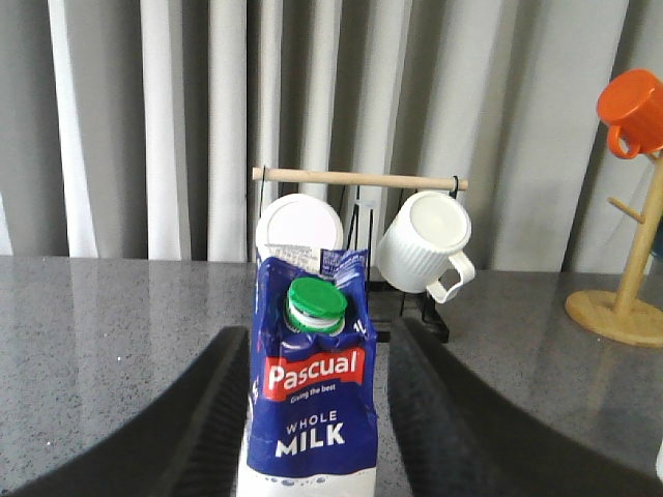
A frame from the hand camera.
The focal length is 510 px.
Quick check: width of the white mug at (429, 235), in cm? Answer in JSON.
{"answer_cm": 9.8}
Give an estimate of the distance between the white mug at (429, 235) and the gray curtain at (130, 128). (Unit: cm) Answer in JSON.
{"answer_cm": 43.3}
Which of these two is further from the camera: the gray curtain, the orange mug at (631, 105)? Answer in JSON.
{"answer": "gray curtain"}
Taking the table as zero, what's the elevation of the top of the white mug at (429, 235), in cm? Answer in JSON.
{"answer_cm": 16.6}
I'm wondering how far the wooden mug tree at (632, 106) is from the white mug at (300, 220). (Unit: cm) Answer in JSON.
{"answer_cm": 37.6}
